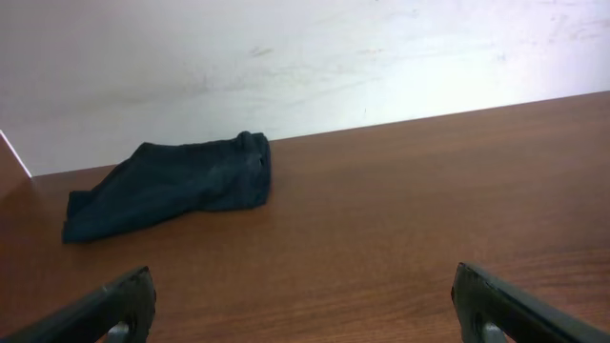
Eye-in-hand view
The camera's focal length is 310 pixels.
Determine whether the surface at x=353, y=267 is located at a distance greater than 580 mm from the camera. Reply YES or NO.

NO

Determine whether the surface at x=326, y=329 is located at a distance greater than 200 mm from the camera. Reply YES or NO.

YES

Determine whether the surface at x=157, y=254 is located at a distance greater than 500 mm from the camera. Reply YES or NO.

NO

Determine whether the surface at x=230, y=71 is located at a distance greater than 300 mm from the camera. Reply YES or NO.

YES

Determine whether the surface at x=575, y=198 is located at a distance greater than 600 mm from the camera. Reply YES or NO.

NO

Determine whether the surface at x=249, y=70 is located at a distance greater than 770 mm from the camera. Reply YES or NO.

NO

